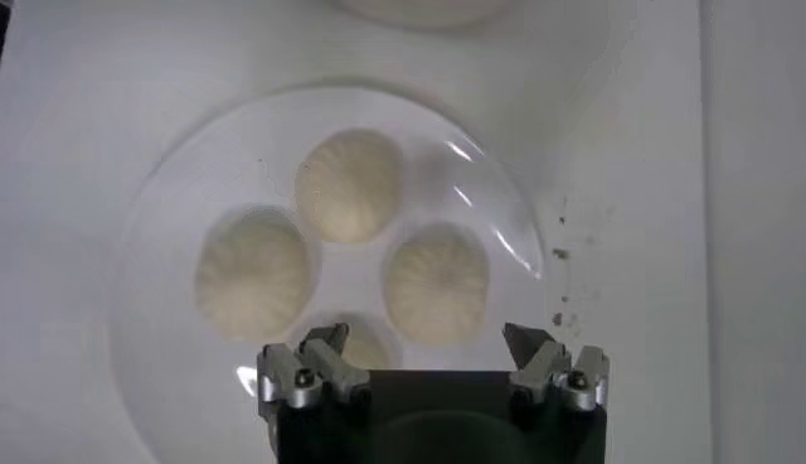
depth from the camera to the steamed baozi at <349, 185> The depth is 322 millimeters.
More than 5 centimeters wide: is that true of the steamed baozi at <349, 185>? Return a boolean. True
